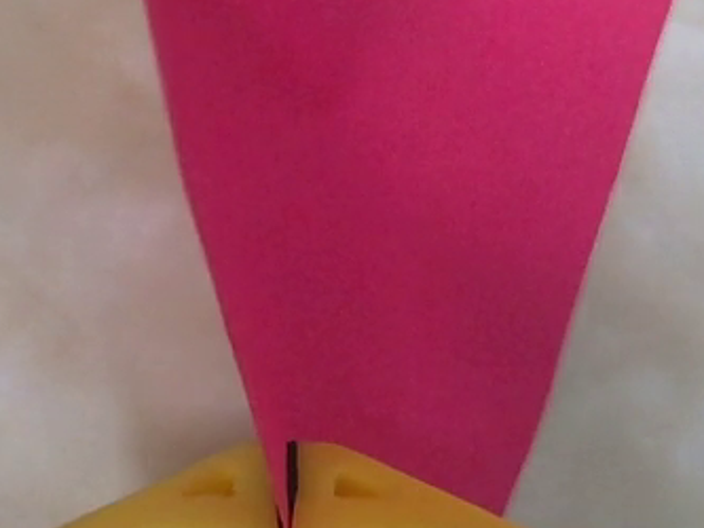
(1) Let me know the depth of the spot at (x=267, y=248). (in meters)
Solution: It's about 0.12 m away.
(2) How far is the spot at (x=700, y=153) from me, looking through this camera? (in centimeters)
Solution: 14 cm or so.
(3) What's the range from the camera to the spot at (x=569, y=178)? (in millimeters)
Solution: I'd say 133 mm.
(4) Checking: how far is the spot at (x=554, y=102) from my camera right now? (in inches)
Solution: Close to 5 in.
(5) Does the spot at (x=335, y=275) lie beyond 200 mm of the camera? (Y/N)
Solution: N
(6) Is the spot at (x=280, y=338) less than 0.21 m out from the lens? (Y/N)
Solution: Y
